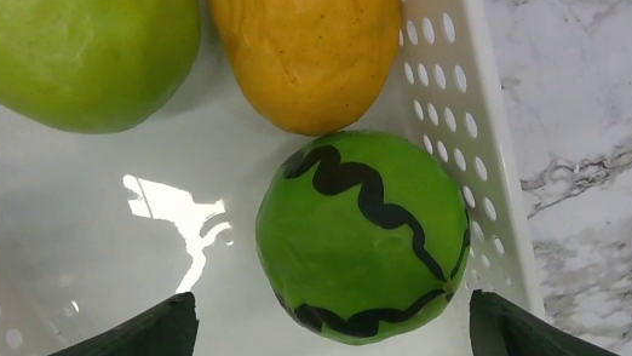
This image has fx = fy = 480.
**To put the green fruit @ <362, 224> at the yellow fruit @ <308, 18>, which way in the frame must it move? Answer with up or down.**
up

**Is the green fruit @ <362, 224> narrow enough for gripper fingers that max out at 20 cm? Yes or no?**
Yes

